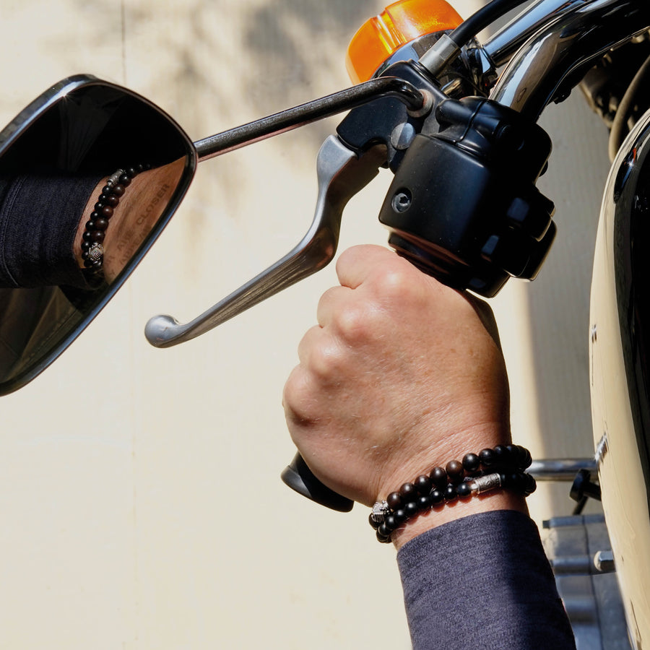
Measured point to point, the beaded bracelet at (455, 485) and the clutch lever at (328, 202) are 14.3 cm apart.
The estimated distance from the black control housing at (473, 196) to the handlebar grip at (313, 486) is 16.1 cm.
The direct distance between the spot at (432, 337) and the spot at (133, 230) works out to 15.4 cm.
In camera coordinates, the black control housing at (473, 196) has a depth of 47.8 cm.
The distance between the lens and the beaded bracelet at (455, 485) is 49.9 cm.
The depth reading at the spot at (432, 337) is 51.3 cm.
